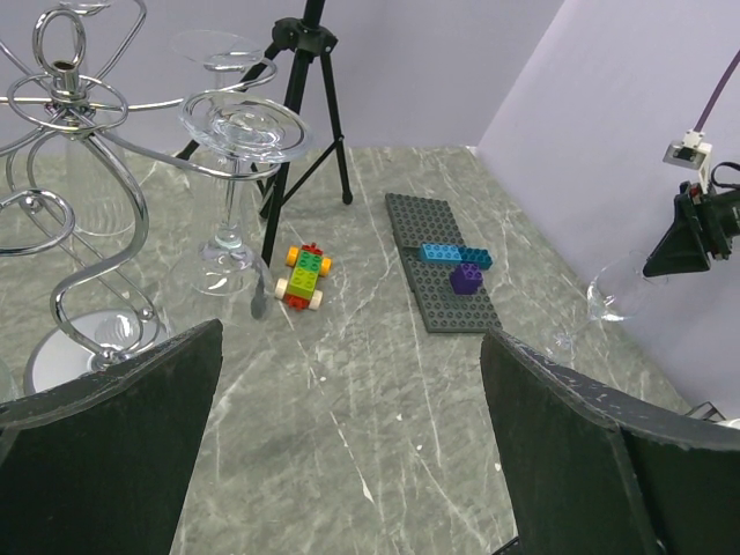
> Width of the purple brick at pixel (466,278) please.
It measures about 0.050 meters.
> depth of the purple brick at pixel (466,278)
I'd estimate 0.684 meters.
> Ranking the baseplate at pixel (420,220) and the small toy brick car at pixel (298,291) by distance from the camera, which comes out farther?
The baseplate is the farther one.
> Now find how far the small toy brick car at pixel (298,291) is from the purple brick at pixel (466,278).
roughly 0.258 meters
